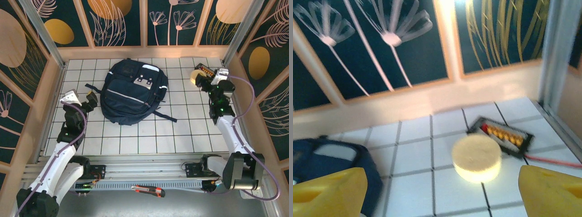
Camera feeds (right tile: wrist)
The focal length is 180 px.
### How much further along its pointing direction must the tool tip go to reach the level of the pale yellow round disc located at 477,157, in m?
Approx. 0.215 meters

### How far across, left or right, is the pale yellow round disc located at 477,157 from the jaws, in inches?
3.1 inches to the right

